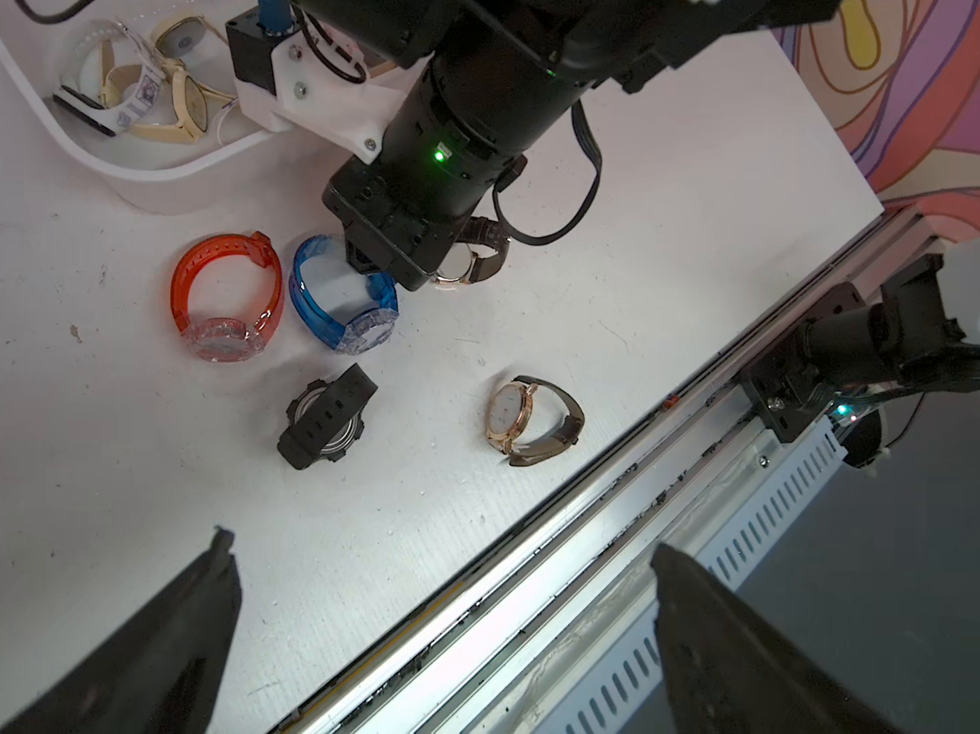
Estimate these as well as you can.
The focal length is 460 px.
The left-right offset of the blue watch at pixel (342,301) with respect to the end effector is 67 mm to the left.
The blue watch at pixel (342,301) lies at roughly 316 mm from the camera.
Centering the tool tip on the black watch at pixel (324,417) calls for a sideways translation of 60 mm to the left.
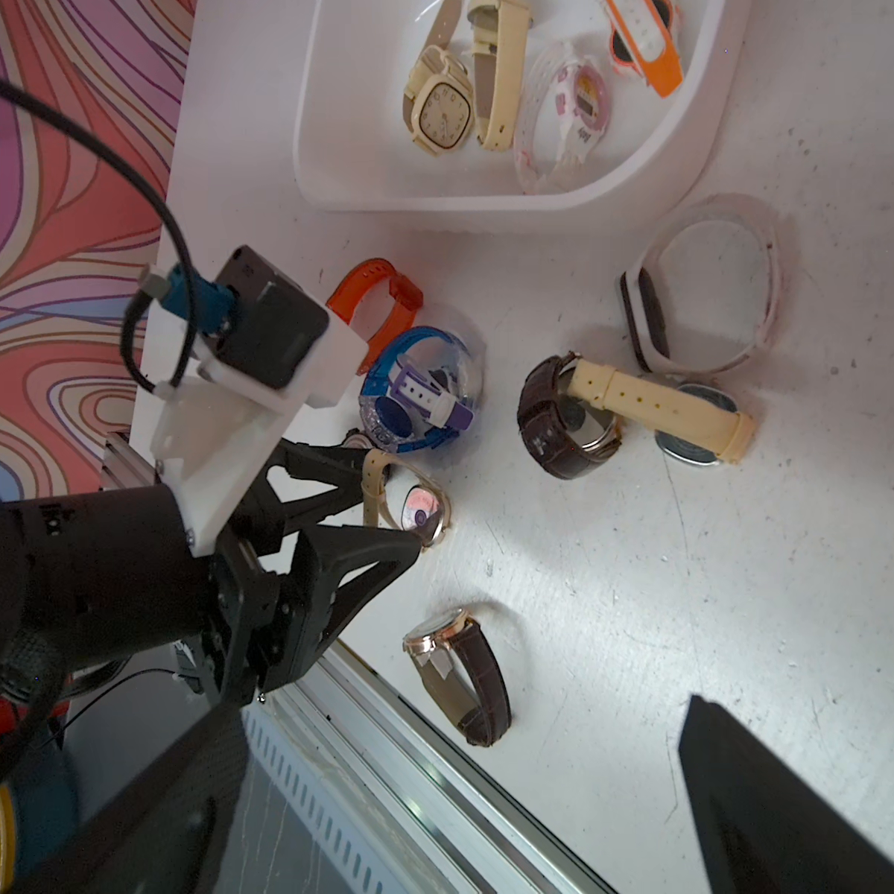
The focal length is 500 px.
The left-right offset of the storage box at pixel (312,140) with respect to the end effector is 108 mm to the left.
The storage box at pixel (312,140) lies at roughly 329 mm from the camera.
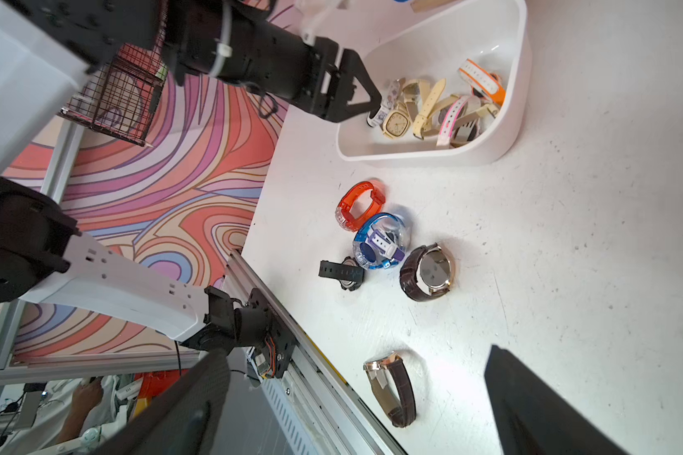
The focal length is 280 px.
The left-right offset of the brown leather-strapped metal watch with respect to the end effector is 32 mm to the right.
The brown leather-strapped metal watch lies at roughly 314 mm from the camera.
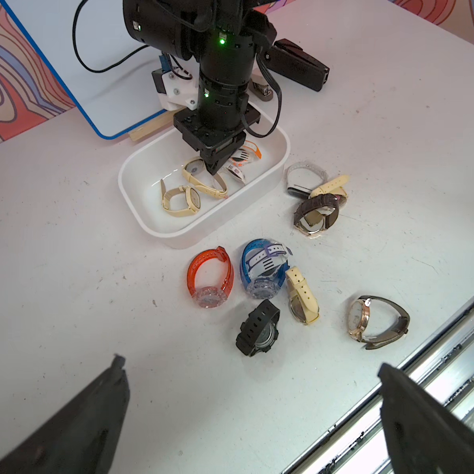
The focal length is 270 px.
The left-right offset of the storage box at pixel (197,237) with respect to the end effector is 75 mm to the left.
The storage box lies at roughly 384 mm from the camera.
